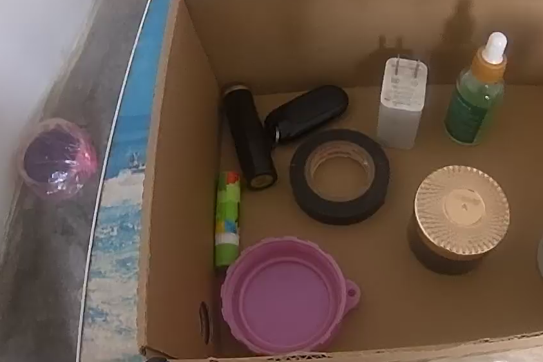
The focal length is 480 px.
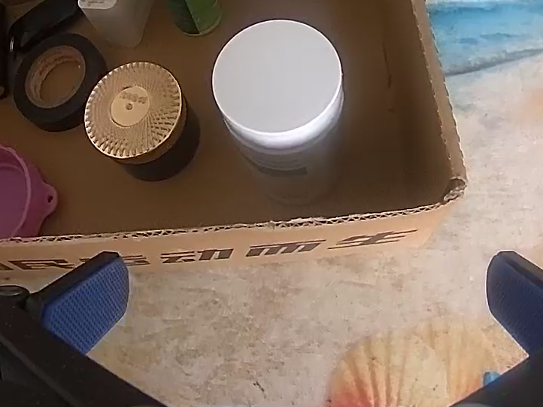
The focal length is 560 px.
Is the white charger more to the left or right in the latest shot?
Left
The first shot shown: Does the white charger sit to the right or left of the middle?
Right
